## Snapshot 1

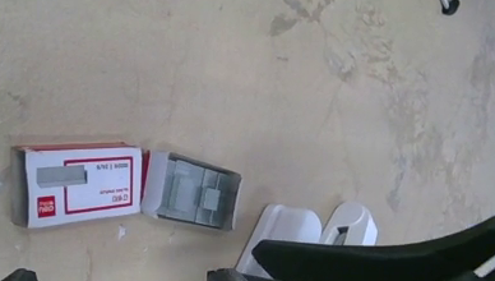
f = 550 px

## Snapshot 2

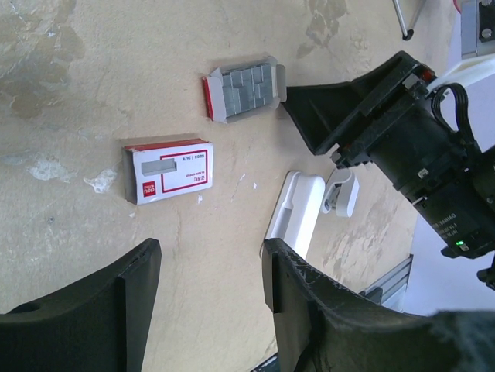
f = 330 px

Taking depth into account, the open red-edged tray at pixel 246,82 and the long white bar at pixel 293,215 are 14.5 centimeters apart.
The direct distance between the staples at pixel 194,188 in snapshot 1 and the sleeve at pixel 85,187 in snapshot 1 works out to 8.6 centimeters.
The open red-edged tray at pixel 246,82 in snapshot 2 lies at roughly 28.7 centimeters from the camera.
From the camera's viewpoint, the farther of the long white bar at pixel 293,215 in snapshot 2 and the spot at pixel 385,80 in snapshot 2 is the long white bar at pixel 293,215 in snapshot 2.
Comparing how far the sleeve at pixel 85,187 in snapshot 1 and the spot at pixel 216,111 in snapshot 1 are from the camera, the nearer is the sleeve at pixel 85,187 in snapshot 1.
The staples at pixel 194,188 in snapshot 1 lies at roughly 33.7 centimeters from the camera.
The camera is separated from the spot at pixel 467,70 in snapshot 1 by 69.7 centimeters.
